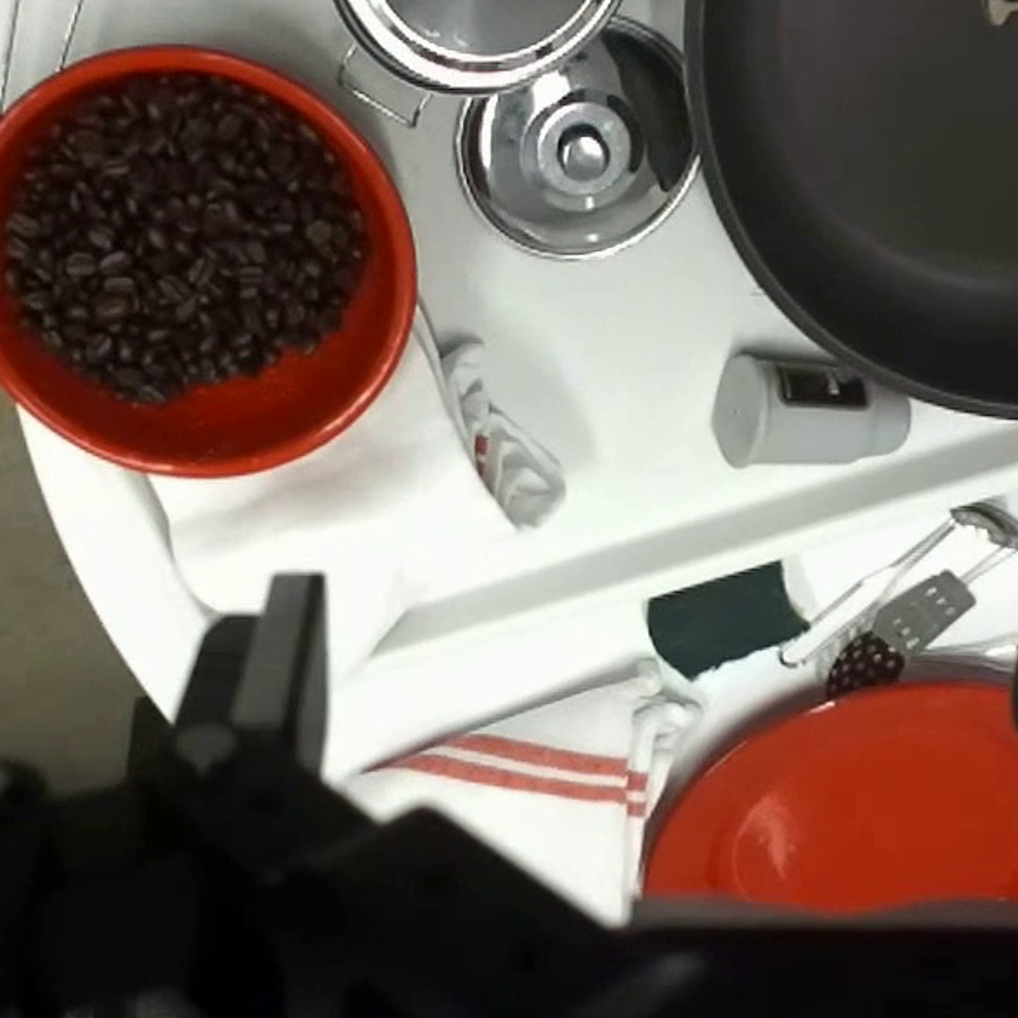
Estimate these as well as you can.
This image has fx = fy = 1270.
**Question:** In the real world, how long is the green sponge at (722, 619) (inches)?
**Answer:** Around 2.5 inches long.

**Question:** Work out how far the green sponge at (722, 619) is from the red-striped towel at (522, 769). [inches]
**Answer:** Somewhere around 4.9 inches.

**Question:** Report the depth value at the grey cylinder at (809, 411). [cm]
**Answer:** It's about 49.8 centimetres away.

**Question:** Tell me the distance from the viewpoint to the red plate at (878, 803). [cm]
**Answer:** That's 64.2 centimetres.

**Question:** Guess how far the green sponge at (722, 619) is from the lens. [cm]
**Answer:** Looks like 57.2 centimetres.

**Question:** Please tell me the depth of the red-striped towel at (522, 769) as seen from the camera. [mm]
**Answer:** 614 millimetres.

